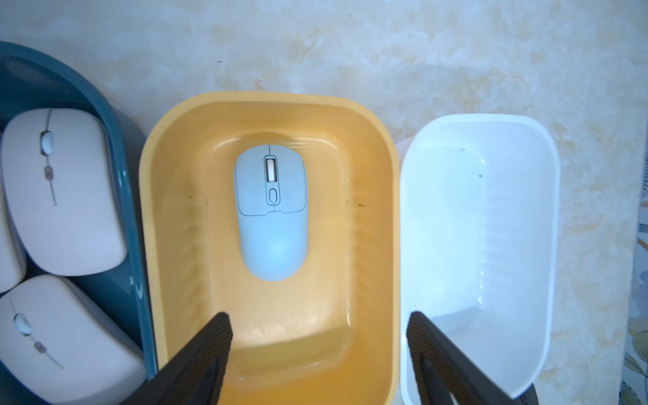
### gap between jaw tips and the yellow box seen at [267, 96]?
Approximately 0.121m

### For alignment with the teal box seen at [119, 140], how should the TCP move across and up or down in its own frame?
Left 0.108m and up 0.059m

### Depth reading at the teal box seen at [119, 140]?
Approximately 0.121m

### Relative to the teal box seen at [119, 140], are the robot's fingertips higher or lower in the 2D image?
Lower

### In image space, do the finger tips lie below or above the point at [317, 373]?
Above

